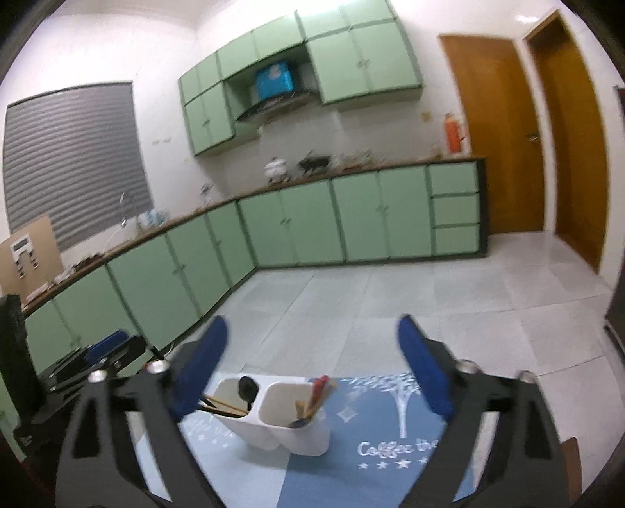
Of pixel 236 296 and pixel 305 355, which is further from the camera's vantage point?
pixel 236 296

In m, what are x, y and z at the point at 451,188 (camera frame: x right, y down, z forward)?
(0.990, -0.479, 1.463)

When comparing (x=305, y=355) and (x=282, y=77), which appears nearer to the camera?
(x=305, y=355)

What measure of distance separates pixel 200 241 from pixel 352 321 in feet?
4.189

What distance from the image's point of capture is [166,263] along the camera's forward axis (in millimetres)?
1421

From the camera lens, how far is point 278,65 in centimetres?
168.2

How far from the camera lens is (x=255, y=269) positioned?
2431 mm

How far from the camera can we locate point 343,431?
29.9cm

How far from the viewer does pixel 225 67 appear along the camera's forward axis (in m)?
1.681

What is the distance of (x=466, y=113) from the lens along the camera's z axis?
5.106ft

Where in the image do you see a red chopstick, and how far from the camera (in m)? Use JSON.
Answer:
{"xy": [318, 391], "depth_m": 0.178}

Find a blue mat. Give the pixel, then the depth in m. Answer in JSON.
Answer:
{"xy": [371, 442], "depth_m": 0.269}

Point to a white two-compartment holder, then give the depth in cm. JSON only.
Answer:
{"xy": [274, 418], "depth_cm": 25.0}

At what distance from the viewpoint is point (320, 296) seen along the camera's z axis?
1705 millimetres

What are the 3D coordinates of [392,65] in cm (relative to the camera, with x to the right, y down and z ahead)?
(59.1, -141.3, 128.4)

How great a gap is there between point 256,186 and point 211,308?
4.814 feet

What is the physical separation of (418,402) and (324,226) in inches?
67.80

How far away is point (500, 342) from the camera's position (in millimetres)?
841

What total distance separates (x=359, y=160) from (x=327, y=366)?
147.6 cm
